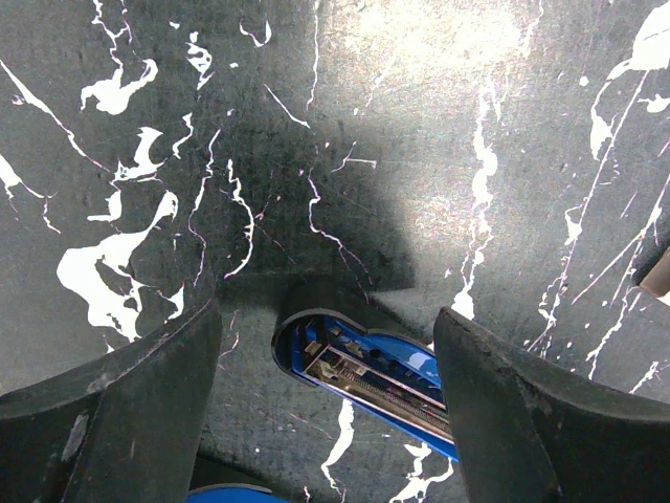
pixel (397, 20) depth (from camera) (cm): 12.4
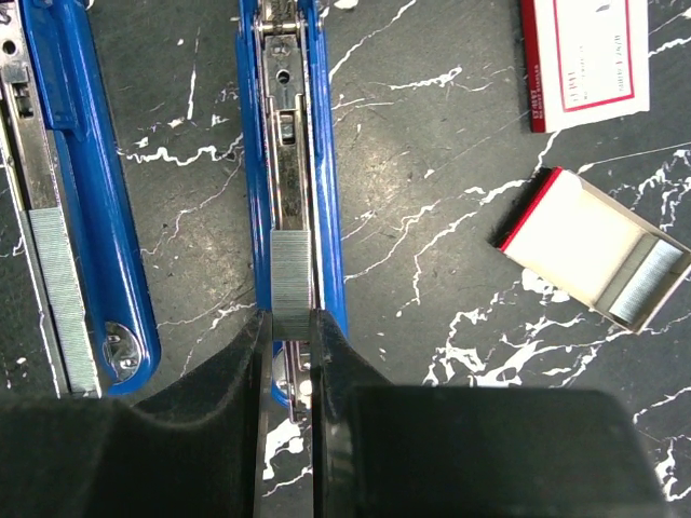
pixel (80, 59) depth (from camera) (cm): 15.5
